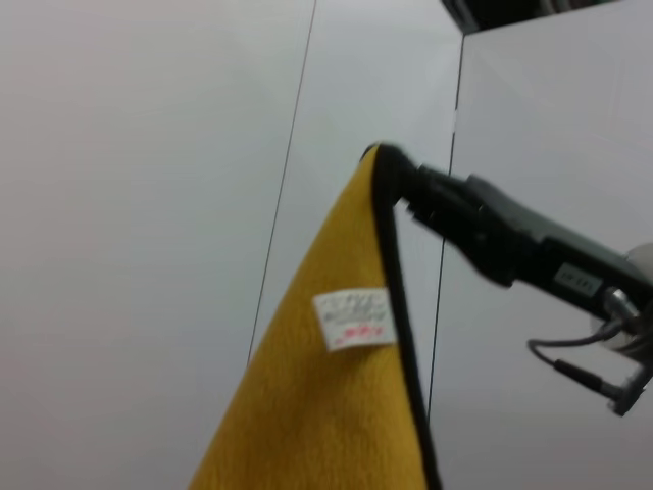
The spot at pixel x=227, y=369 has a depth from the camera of 23.5 inches.
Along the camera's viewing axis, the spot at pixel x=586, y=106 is 38.3 inches out.
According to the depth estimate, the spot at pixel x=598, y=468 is 30.2 inches from the camera.
